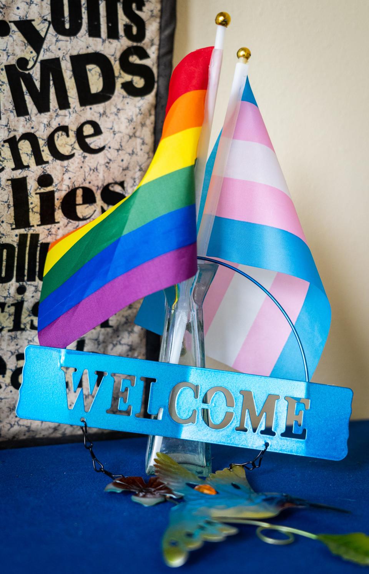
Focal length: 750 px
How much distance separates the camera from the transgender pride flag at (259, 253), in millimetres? 599 millimetres.
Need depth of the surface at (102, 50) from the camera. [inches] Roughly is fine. 26 inches.
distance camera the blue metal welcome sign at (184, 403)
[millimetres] 570 millimetres.
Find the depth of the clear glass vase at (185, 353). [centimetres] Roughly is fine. 59 centimetres.
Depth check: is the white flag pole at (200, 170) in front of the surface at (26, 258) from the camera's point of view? Yes.
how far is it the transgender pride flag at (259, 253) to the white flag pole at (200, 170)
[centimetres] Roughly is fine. 8 centimetres.
